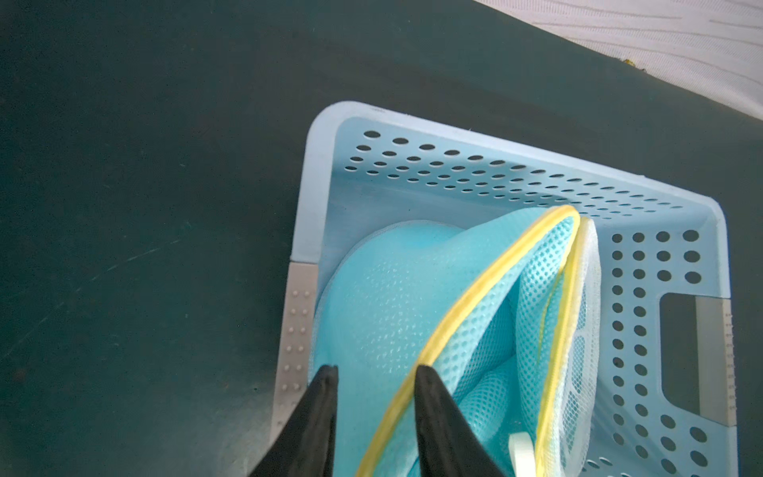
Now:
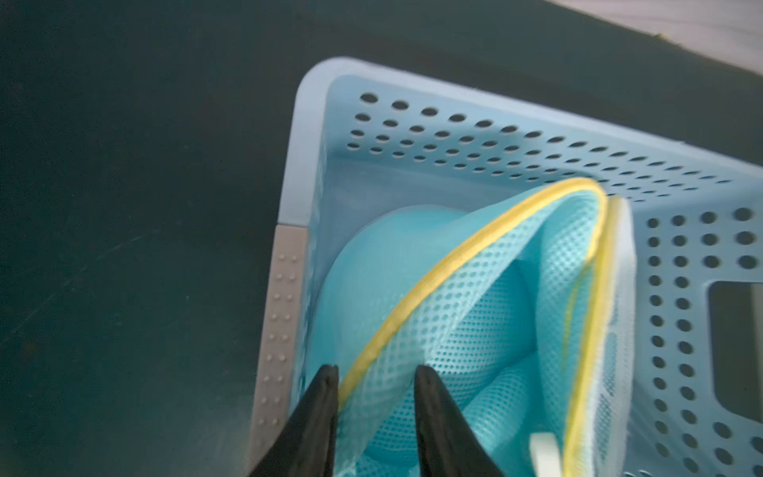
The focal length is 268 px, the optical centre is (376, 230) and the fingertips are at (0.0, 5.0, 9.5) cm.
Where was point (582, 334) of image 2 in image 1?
[552, 343]
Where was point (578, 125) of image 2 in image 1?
[558, 162]
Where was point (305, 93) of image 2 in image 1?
[316, 136]
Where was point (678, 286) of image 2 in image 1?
[636, 296]
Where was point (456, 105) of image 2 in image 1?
[453, 144]
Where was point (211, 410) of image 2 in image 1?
[212, 423]
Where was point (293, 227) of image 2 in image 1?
[305, 264]
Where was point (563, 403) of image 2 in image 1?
[536, 402]
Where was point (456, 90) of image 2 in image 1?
[454, 132]
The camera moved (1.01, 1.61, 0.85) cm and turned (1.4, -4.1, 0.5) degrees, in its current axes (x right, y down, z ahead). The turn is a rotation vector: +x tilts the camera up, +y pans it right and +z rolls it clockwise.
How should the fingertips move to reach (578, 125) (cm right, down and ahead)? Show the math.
Match in image 1: (558, 162)
Lens distortion: small
Without the rotation = (558, 162) rotated by (-1.4, 4.1, -0.5) degrees = (586, 164)
Shift in y = 164 − 125 = 39 px
Pixels from centre = 164 − 230 = -66 px
Depth = (focal length × move down − pixels from centre × move ahead) ÷ shift = (268 × 1.61 − (-66) × 0.85) ÷ 39 = (431.48 − (-56.1)) ÷ 39 = 487.58 ÷ 39 = 12.5 cm
Right of the camera ≈ 9.4 cm
Down from the camera ≈ -4.6 cm
Offset = (right, down, depth) − fingertips = (9.4, -4.6, 12.5) − (0.0, 5.0, 9.5) = (9.4, -9.6, 3.0) cm
Is that point where the fingertips would close? no
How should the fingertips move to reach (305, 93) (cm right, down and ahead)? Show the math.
Match in image 1: (316, 136)
Lens distortion: small
Without the rotation = (316, 136) rotated by (-1.4, 4.1, -0.5) degrees = (335, 145)
Shift in y = 145 − 93 = 52 px
Pixels from centre = 145 − 230 = -85 px
Depth = (focal length × move down − pixels from centre × move ahead) ÷ shift = (268 × 1.61 − (-85) × 0.85) ÷ 52 = (431.48 − (-72.25)) ÷ 52 = 503.73 ÷ 52 = 9.7 cm
Right of the camera ≈ -2.6 cm
Down from the camera ≈ -4.6 cm
Offset = (right, down, depth) − fingertips = (-2.6, -4.6, 9.7) − (0.0, 5.0, 9.5) = (-2.6, -9.6, 0.2) cm
Is that point where the fingertips would close? no
